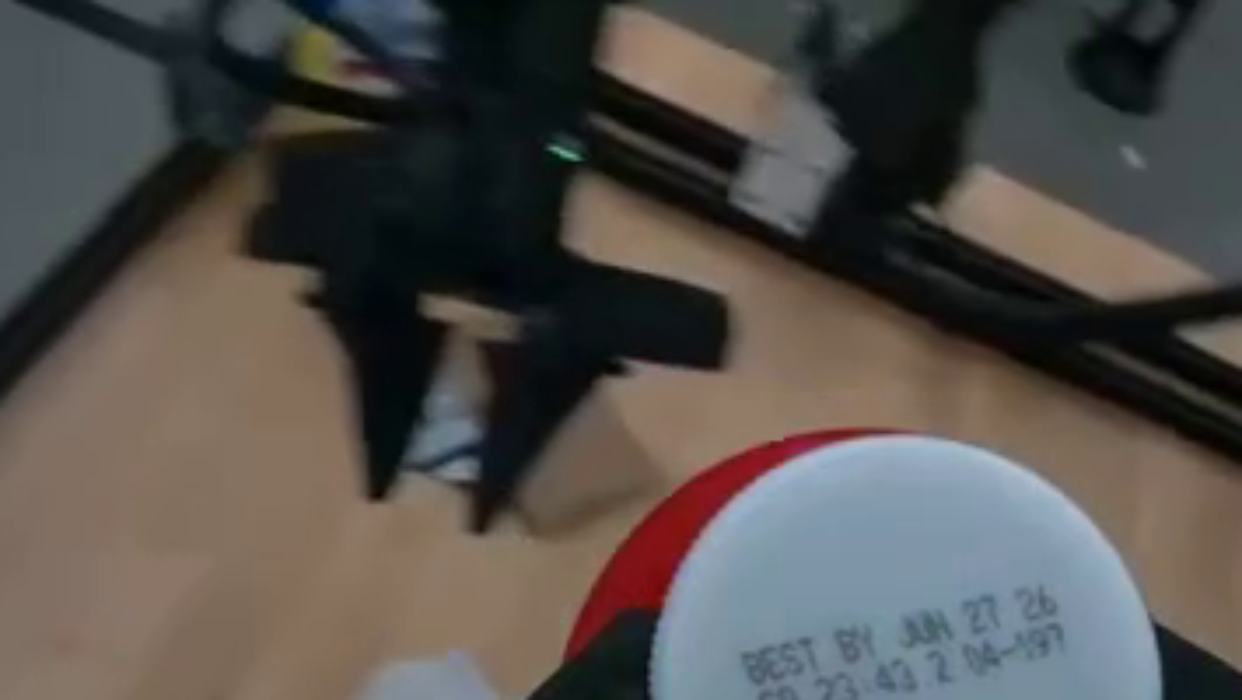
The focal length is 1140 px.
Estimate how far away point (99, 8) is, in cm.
181.9
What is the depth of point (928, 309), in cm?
76.9
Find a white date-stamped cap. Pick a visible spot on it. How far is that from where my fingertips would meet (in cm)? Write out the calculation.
Where the fingertips would meet: at (895, 663), depth ≈ 11.0 cm
White date-stamped cap: at (904, 652), depth ≈ 8.2 cm
Forward = object depth − fingertip depth = 8.2 − 11.0 = -2.8 cm
Right of the fingertips ≈ -0.2 cm
Down from the fingertips ≈ -0.6 cm
Total distance = √(forward² + right² + down²) = √((-2.8)² + (-0.2)² + (-0.6)²) = 2.9 cm
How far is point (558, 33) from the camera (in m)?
0.375
